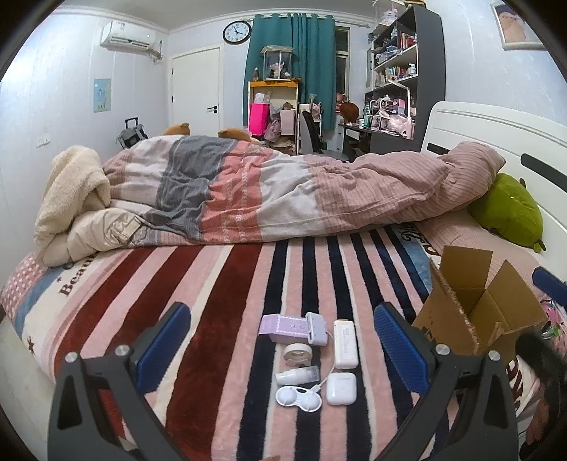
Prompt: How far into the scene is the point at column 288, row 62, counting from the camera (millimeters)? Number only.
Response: 2027

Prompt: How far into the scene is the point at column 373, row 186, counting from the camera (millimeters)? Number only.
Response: 554

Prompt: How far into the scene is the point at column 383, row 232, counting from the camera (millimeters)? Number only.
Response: 650

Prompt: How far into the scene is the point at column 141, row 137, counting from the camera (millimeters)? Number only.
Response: 1757

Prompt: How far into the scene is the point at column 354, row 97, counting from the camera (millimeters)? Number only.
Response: 2372

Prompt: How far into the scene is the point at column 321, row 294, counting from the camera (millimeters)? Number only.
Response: 420

